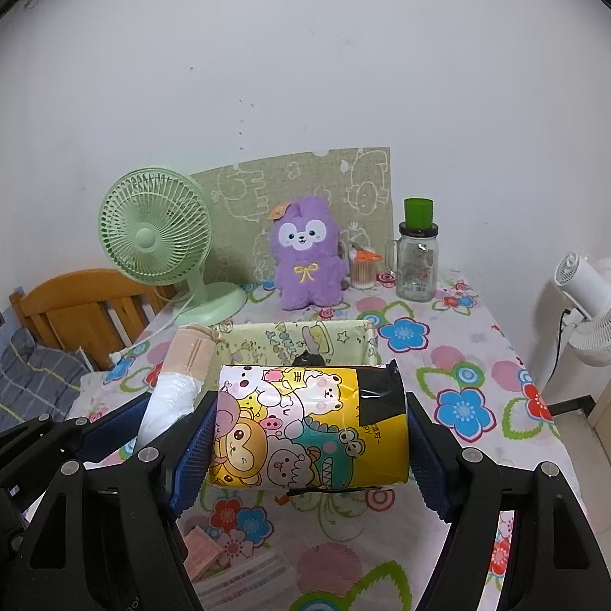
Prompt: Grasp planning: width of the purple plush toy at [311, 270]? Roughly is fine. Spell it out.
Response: twelve centimetres

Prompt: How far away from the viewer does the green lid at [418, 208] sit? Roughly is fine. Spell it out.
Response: forty-four centimetres

